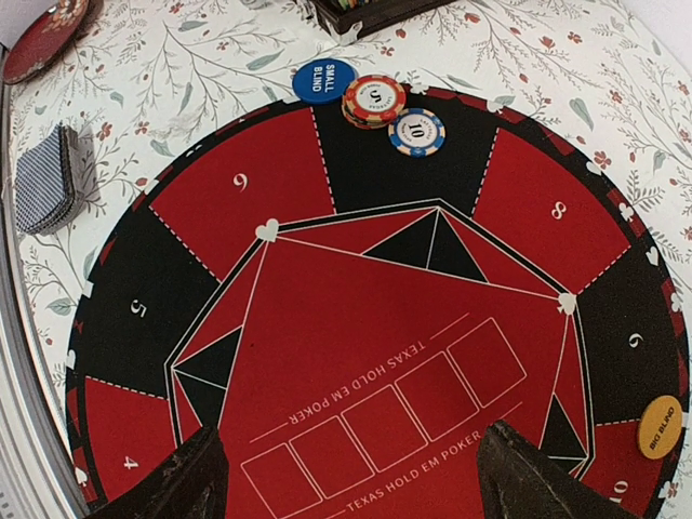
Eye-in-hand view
> Depth of the blue button located at <323, 80> from the viewer?
around 0.259 m
> I need to know if the spot at pixel <322, 241> is closer than 0.5 m to the camera. True or false?
true
> Can you estimate how far the blue button located at <323, 80> is from the spot at pixel <193, 198>?
around 0.131 m
> What distance is there between the spot at pixel <110, 43> and the spot at pixel <124, 450>?
around 0.403 m
> From where this photo was taken, how far away is the spot at pixel <193, 198>?
around 0.246 m
> Which of the spot at pixel <375, 353> and the spot at pixel <110, 43> is the camera farther from?
the spot at pixel <110, 43>
> Need depth of the spot at pixel <124, 450> from the camera.
around 0.206 m
> How far are the spot at pixel <137, 191> and the spot at pixel <375, 353> from each other?
around 0.214 m
